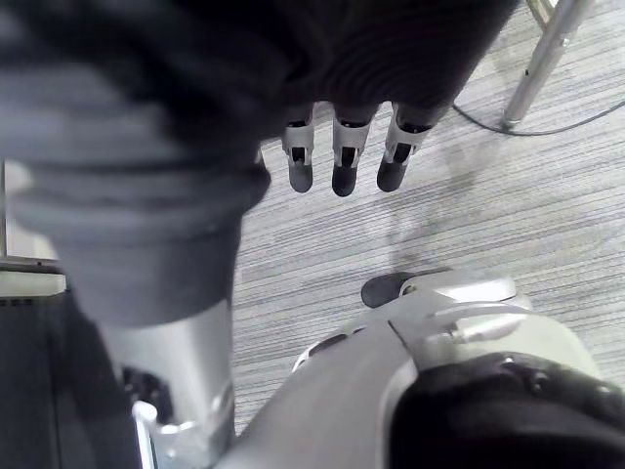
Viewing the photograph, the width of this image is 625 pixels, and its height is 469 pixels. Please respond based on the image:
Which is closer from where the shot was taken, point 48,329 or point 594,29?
point 594,29

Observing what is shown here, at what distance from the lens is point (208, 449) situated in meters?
0.076

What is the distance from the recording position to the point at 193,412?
0.070 metres

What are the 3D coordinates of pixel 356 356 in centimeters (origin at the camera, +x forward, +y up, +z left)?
(10.2, -3.8, -1.8)

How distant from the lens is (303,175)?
17.0cm

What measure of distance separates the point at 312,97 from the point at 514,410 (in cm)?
10.3

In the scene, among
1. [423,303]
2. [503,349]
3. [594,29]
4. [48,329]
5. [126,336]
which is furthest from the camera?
[48,329]

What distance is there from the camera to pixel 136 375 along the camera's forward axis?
0.064 m

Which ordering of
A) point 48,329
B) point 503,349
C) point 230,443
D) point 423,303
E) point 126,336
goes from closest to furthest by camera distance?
point 126,336 < point 230,443 < point 503,349 < point 423,303 < point 48,329

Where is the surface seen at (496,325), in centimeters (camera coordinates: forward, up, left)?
(11.5, -3.1, -7.5)

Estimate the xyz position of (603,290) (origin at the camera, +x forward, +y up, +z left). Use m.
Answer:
(0.497, -0.076, -0.510)

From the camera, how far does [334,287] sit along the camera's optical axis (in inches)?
24.23

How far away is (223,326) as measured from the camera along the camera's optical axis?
70mm

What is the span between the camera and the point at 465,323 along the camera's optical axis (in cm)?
11.5

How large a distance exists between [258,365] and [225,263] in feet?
2.084

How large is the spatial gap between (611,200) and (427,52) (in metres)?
0.665

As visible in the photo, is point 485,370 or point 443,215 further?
point 443,215

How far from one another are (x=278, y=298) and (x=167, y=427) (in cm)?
57.8

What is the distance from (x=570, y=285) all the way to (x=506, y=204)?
175 millimetres

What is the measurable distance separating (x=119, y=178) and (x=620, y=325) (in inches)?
28.46

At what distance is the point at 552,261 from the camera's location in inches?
20.51

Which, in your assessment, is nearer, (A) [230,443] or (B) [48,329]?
(A) [230,443]

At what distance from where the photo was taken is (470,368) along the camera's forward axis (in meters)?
0.099
